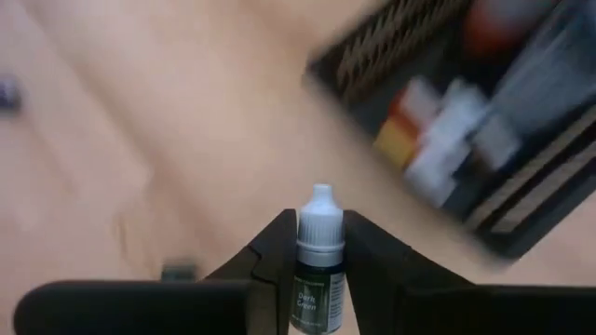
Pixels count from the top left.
Estimate the camera's range to the dropper bottle located at (318,270). Report lengths in millimetres.
Somewhere near 96 mm.

is the spot at (61,192) closer than 90 mm to the camera
No

What depth would a depth sensor at the camera report for the spot at (197,154)? Report lengths in millimetres.
192 mm or so.

